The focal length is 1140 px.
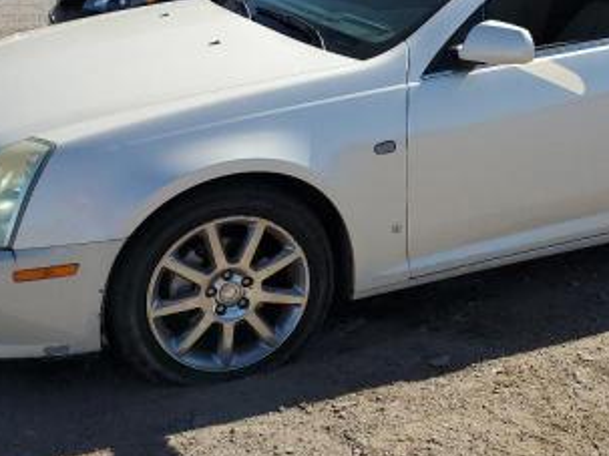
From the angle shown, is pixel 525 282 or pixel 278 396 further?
pixel 525 282

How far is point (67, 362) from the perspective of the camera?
4.16 meters

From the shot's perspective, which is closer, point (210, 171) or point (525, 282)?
point (210, 171)

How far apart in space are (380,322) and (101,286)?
121 centimetres

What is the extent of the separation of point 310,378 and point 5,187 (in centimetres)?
120

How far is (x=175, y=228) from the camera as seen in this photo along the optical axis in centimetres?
372

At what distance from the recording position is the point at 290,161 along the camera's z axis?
3.77 metres

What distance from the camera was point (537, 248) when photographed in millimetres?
4331

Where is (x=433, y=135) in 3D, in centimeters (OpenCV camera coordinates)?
(45, -32, 398)

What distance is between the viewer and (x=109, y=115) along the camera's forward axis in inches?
148

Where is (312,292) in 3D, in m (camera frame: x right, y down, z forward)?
(0.03, 0.22, 4.01)

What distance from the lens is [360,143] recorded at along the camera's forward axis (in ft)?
12.7

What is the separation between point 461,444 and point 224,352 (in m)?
0.89

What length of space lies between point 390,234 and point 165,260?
0.80 metres

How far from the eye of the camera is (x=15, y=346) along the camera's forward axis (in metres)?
3.77

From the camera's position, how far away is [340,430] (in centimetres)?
369

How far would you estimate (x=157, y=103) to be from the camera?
382cm

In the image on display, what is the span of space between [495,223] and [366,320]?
649 mm

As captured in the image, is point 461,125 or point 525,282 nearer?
point 461,125

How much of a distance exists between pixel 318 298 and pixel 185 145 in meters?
0.74

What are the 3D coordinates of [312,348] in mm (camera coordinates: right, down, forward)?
(33, 438, 4237)
